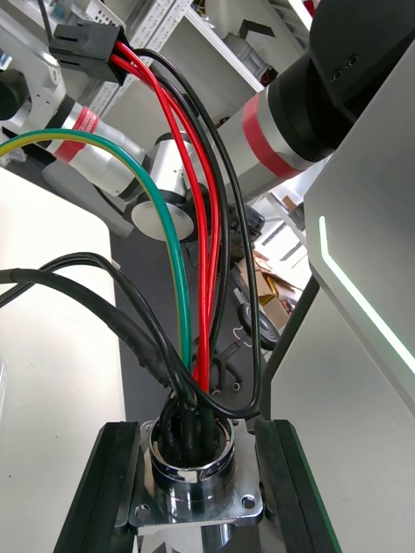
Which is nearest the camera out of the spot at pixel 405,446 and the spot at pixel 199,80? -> The spot at pixel 405,446.
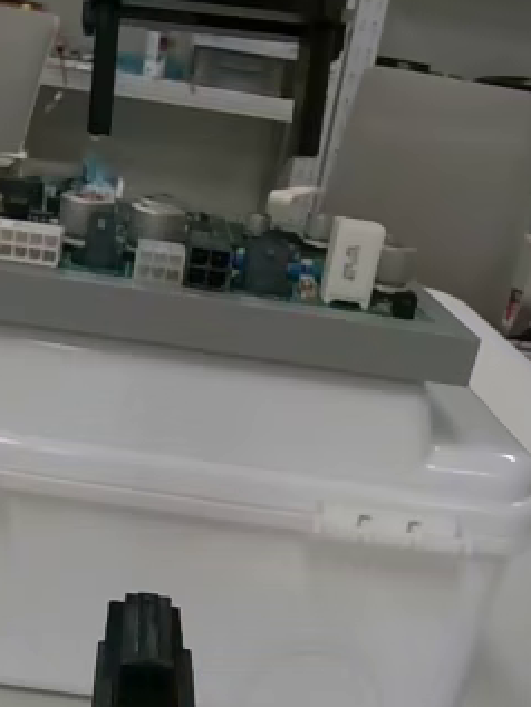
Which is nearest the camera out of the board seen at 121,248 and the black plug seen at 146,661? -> The black plug.
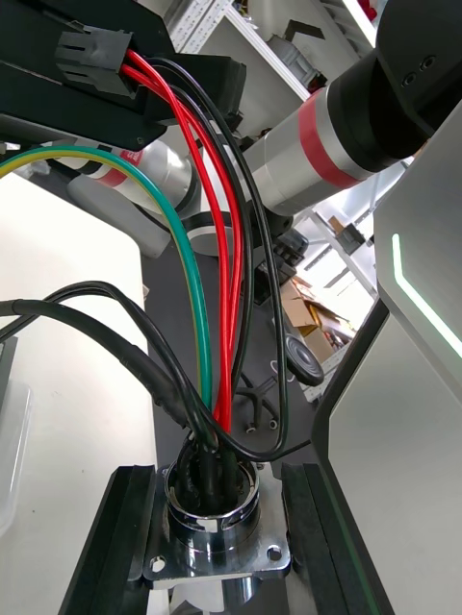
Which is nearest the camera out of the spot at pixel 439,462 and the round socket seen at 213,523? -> The round socket seen at 213,523.
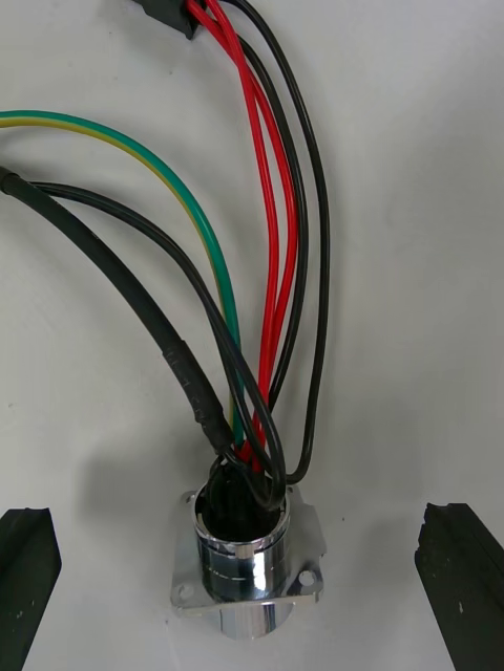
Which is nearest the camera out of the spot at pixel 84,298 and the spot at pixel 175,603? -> The spot at pixel 175,603.
